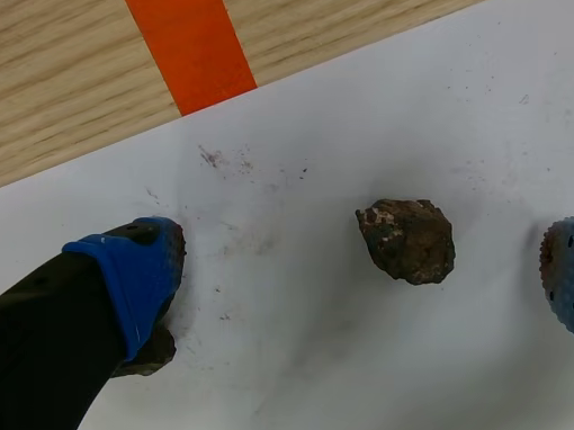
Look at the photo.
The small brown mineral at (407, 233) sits 10.4 cm from the camera.
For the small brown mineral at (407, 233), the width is 2.1 cm.
